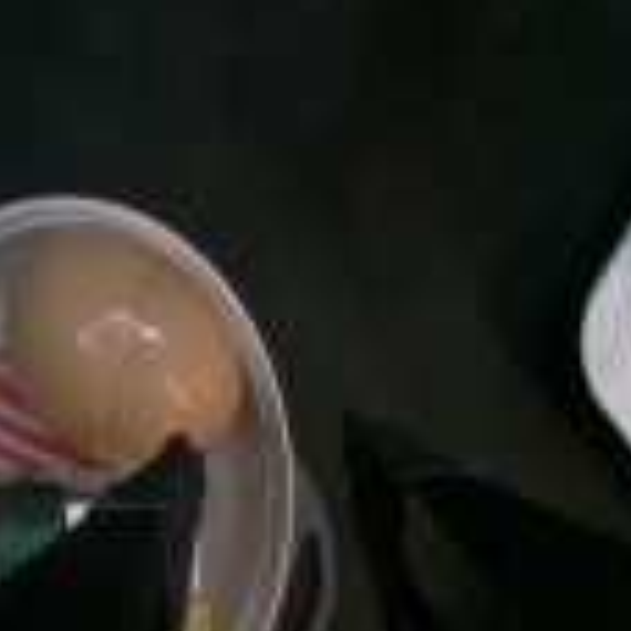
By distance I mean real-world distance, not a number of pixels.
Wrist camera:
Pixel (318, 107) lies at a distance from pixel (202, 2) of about 43 mm.
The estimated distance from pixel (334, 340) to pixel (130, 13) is 97 mm.
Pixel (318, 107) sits 271 mm from the camera.
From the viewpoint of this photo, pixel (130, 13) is 259 mm away.
